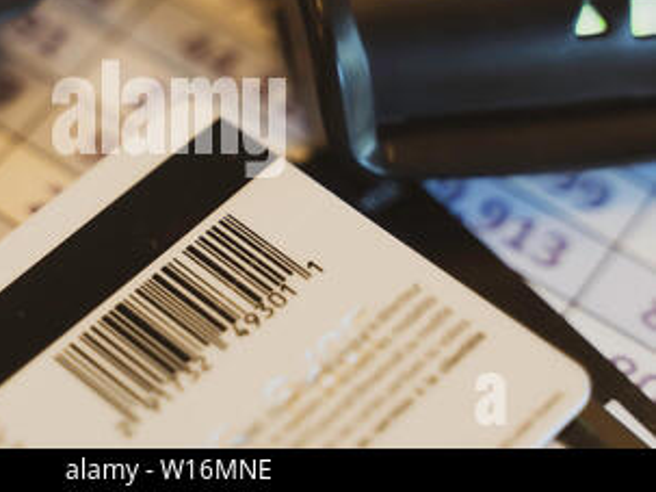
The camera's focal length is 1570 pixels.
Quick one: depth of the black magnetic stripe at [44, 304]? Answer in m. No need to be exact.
0.18 m
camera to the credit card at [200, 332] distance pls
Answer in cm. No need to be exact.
18 cm
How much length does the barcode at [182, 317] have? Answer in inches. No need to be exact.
1 in
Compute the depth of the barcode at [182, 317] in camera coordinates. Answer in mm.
177 mm
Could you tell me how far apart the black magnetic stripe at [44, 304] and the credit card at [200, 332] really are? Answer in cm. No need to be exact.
2 cm
